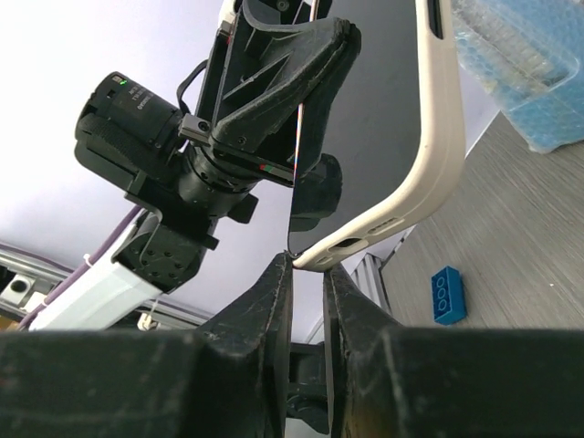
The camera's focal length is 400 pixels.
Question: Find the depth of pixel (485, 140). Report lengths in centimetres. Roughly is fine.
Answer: 54 centimetres

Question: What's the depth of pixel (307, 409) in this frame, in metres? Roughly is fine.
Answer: 0.44 metres

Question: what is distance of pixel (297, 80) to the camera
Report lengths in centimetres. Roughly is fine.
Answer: 16 centimetres

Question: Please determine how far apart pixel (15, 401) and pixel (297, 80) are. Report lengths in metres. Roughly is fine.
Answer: 0.14 metres

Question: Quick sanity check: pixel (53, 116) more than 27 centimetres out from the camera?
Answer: yes

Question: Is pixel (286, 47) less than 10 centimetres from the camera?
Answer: no

